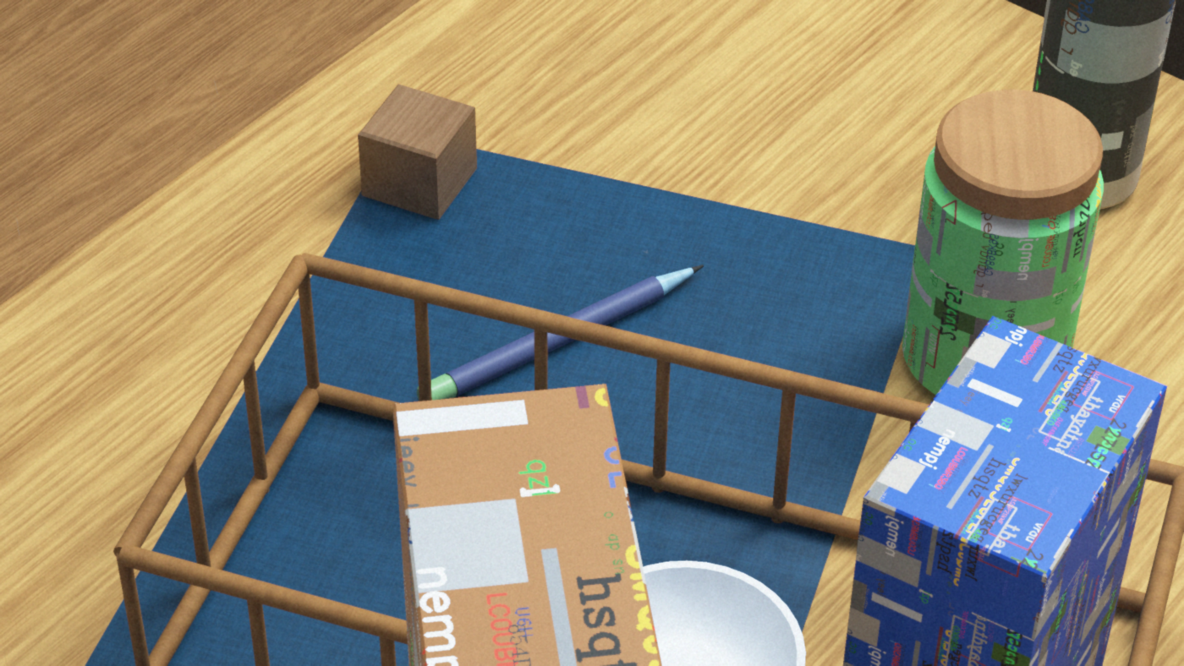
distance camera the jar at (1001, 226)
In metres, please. 1.019 meters
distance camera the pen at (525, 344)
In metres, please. 1.104 meters
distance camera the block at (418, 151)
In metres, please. 1.149 meters
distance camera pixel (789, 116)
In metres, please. 1.228 meters
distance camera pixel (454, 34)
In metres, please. 1.269 meters
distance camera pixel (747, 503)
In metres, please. 1.046 meters
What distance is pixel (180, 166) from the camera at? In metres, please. 2.270 meters
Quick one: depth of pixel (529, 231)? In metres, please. 1.169 meters
